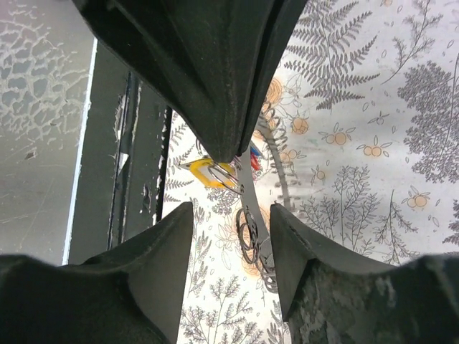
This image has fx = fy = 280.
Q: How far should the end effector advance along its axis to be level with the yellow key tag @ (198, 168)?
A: 1.7 centimetres
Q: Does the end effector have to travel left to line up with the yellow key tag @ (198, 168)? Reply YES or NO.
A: YES
